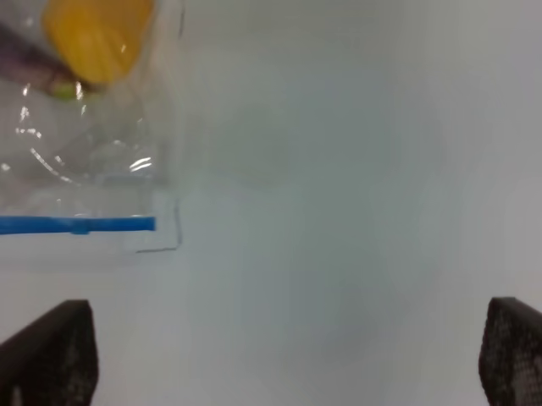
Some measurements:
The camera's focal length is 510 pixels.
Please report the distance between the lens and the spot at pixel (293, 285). 36.8 cm
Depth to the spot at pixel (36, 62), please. 41.5 cm
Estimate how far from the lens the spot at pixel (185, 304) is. 37.5 cm
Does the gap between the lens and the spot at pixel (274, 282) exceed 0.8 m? no
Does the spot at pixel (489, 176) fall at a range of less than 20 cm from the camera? no
